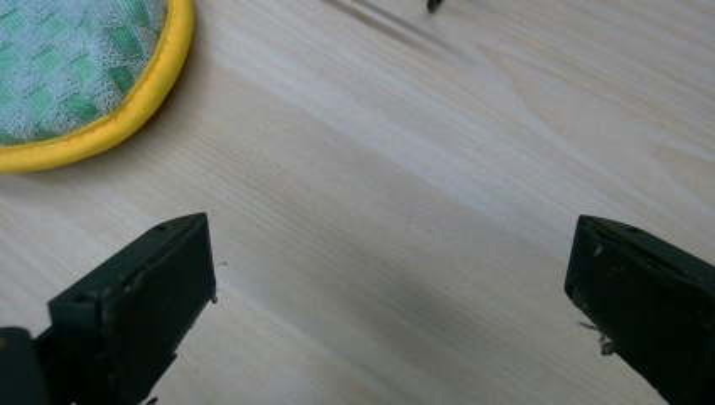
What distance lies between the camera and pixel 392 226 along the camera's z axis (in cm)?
15.0

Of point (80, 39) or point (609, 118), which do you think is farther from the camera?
point (609, 118)

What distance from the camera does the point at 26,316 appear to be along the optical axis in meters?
0.144

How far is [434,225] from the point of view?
0.492ft

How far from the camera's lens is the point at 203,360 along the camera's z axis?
0.139 m

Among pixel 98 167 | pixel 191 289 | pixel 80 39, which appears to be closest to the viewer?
pixel 191 289

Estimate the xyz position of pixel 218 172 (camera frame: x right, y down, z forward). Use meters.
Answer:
(-0.059, -0.012, 0.157)

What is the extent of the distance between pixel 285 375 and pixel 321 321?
24 millimetres

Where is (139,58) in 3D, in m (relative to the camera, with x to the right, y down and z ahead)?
(-0.086, -0.057, 0.144)

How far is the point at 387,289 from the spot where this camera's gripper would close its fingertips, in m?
0.042

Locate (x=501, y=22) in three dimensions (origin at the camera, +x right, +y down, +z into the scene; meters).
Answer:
(0.068, -0.085, 0.172)

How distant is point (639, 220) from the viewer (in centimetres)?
14.9

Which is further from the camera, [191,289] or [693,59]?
[693,59]

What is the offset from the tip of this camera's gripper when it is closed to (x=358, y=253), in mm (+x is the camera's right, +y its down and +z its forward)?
(-8, 14, 35)

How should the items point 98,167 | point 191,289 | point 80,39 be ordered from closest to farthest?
point 191,289
point 80,39
point 98,167

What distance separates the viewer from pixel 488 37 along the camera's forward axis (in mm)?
170

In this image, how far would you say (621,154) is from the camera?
156 millimetres

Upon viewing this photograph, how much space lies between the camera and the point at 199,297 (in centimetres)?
8.2

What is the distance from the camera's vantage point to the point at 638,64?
165 mm

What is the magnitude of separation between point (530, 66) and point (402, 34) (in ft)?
0.198

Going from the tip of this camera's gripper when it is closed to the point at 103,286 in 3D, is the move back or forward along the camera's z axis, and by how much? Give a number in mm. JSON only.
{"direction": "back", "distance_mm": 54}

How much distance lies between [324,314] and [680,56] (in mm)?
196

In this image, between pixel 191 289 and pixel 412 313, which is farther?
pixel 412 313

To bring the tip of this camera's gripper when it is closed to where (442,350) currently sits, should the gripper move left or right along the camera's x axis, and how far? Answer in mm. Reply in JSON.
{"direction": "right", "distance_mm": 24}

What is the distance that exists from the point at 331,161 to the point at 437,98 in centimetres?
5.5

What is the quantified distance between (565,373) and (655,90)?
12.9cm

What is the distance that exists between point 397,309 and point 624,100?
13.6 cm
